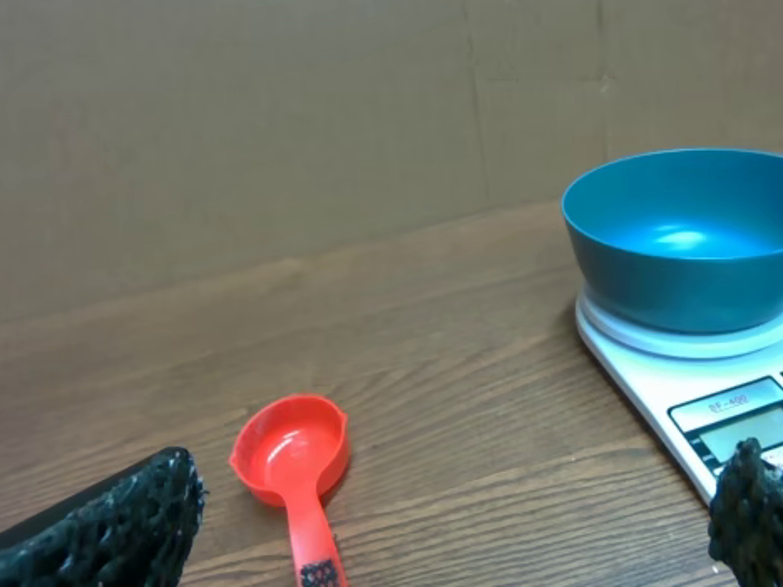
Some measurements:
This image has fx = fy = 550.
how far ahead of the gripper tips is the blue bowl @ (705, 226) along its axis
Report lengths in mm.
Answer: around 315 millimetres
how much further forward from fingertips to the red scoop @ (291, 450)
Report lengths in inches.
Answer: around 7.0 inches
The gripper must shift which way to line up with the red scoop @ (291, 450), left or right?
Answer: left
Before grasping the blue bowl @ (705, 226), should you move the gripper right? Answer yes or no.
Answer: yes
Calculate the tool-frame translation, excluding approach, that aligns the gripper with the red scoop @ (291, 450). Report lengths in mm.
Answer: 104 millimetres left, 158 millimetres down
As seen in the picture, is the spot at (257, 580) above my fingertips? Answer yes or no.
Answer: no
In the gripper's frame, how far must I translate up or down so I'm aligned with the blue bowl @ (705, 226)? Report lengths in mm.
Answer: 66 millimetres down
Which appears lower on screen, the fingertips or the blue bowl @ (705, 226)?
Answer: the fingertips
